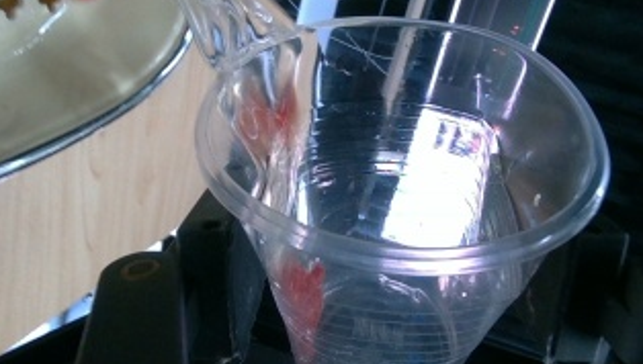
the cream perforated insert located at (11, 58) distance to camera: 0.113 metres
depth reading for the surface at (127, 232): 0.403 metres
the surface at (33, 158) observed depth: 0.098 metres
nearest to cam (the surface at (197, 191)|the surface at (78, 211)): The surface at (78, 211)
